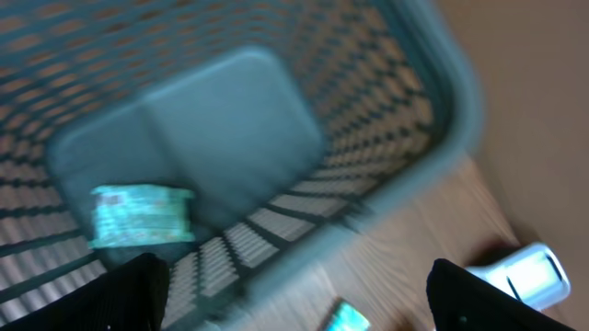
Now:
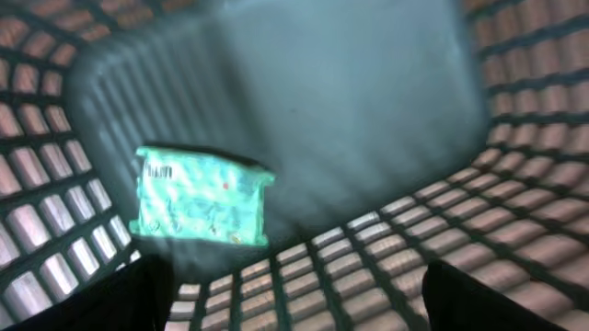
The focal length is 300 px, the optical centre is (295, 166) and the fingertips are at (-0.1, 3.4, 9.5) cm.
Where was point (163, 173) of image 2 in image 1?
[114, 200]
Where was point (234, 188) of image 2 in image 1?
[165, 203]
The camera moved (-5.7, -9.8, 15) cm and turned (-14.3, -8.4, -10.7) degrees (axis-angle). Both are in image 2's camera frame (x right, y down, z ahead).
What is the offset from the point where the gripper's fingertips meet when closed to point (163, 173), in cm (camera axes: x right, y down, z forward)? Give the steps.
Match in image 1: (114, 200)
Lens distortion: small
Without the rotation = (114, 200) rotated by (14.3, 8.4, 10.7) degrees = (171, 97)
Shift in y = 97 - 173 = -76 px
Pixels from centre = 97 - 166 = -69 px
Depth = (focal length × move down - pixels from centre × move ahead) / shift = (300 × (-9.8) - (-69) × 15) / (-76) = (-2940 - (-1035)) / (-76) = -1905 / (-76) = 25.1 cm
Right of the camera = (x - centre x) × depth / focal length = (163 - 295) × 25.1 / 300 = -11.0 cm
Down from the camera = (y - centre y) × depth / focal length = (173 - 166) × 25.1 / 300 = 0.6 cm
From the fingertips = (right, down, depth) - fingertips = (-11.0, 0.6, 25.1) - (-0.1, 3.4, 9.5) = (-10.9, -2.8, 15.6) cm
Between the fingers? no
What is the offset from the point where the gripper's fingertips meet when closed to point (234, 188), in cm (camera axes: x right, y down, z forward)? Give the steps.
Match in image 1: (165, 203)
Lens distortion: small
Without the rotation = (165, 203) rotated by (14.3, 8.4, 10.7) degrees = (216, 108)
Shift in y = 108 - 188 = -80 px
Pixels from centre = 108 - 166 = -58 px
Depth = (focal length × move down - pixels from centre × move ahead) / shift = (300 × (-9.8) - (-58) × 15) / (-80) = (-2940 - (-870)) / (-80) = -2070 / (-80) = 25.9 cm
Right of the camera = (x - centre x) × depth / focal length = (234 - 295) × 25.9 / 300 = -5.3 cm
Down from the camera = (y - centre y) × depth / focal length = (188 - 166) × 25.9 / 300 = 1.9 cm
From the fingertips = (right, down, depth) - fingertips = (-5.3, 1.9, 25.9) - (-0.1, 3.4, 9.5) = (-5.2, -1.5, 16.4) cm
Between the fingers? no
